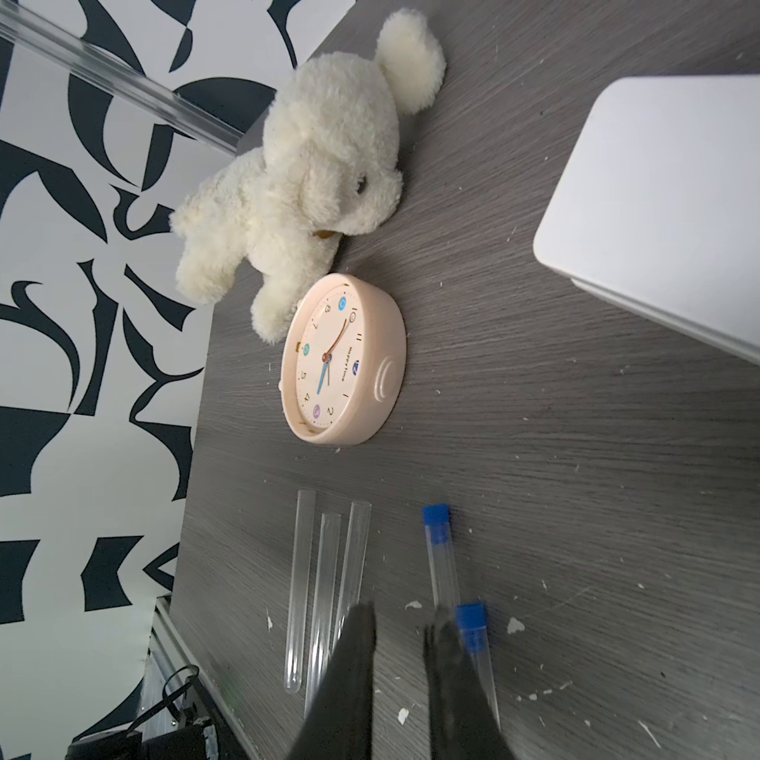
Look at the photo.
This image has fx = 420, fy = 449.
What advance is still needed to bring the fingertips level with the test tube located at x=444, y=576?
0.114 m
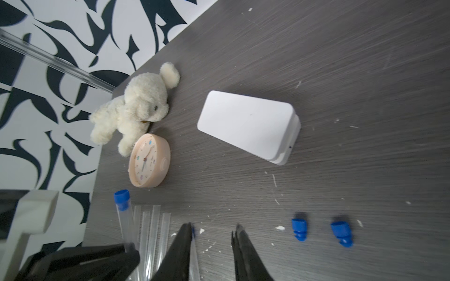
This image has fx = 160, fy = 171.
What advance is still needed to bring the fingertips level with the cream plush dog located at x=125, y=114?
0.272 m
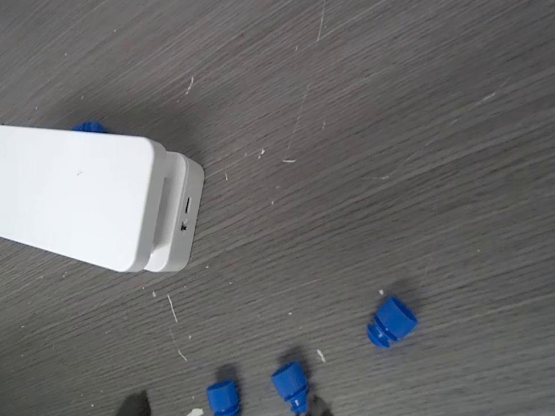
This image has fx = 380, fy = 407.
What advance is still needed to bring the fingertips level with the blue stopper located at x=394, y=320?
0.071 m
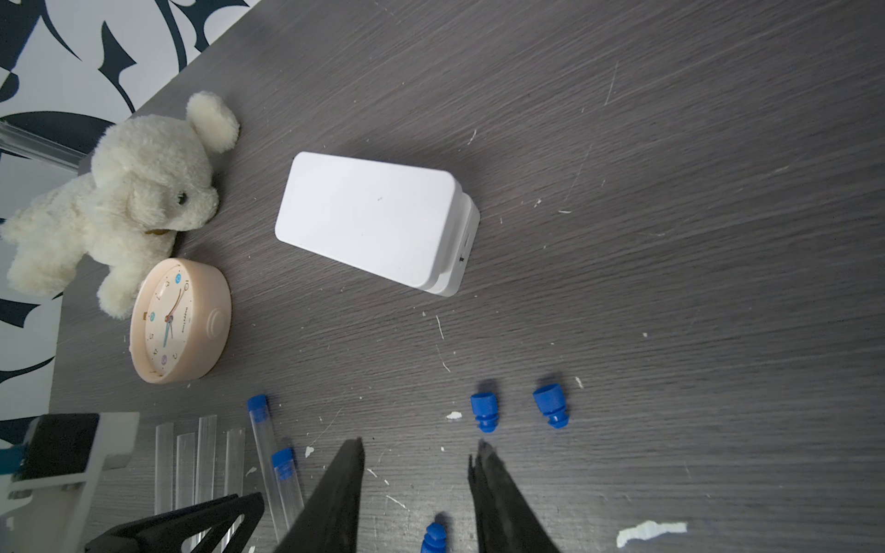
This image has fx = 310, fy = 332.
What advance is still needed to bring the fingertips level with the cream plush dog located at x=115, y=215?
0.218 m
